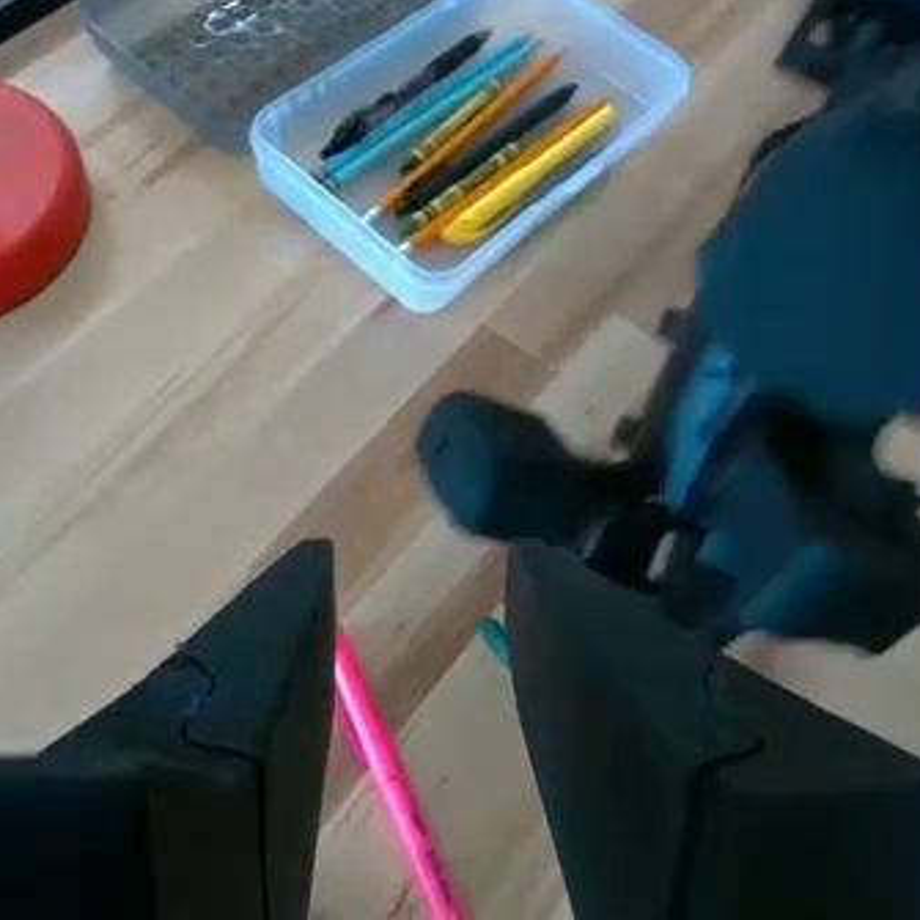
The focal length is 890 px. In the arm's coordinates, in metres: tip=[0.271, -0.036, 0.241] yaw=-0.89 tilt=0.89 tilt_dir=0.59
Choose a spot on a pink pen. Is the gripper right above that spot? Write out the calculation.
Pink pen: at (388, 773)
Spot straight below the gripper: (311, 835)
Error right in the image ≈ 0.027 m
Error up in the image ≈ 0.019 m
Image right, in the arm's axes = (cos(yaw), sin(yaw)) = (cos(-0.89), sin(-0.89)) = (0.629, -0.777)
Image up, in the arm's axes = (-sin(yaw), cos(yaw)) = (0.777, 0.629)
Move = error right * image right + error up * image up = 0.027 * (0.629, -0.777) + 0.019 * (0.777, 0.629) = (0.032, -0.009) m
New position = tip + move = (0.271, -0.036) + (0.032, -0.009) = (0.303, -0.045) m
Length of the move = sqrt(0.032^2 + (-0.009)^2) = 0.033 m
Lined up (within 0.02 m)? 0.033 >= 0.02, so no
